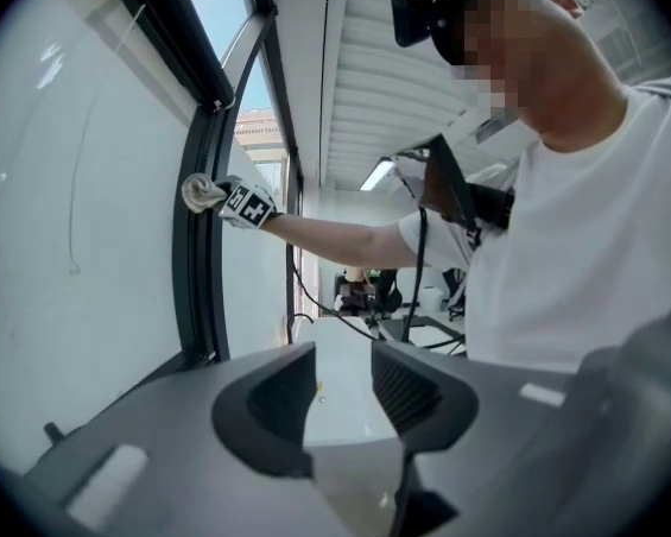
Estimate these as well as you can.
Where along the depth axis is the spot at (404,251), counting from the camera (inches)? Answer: The depth is 13.4 in.
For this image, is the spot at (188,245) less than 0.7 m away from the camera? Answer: Yep
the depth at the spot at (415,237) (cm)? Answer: About 32.1 cm.
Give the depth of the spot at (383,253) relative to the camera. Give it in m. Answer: Roughly 0.357 m from the viewpoint.
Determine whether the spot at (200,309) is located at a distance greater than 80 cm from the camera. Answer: Nope
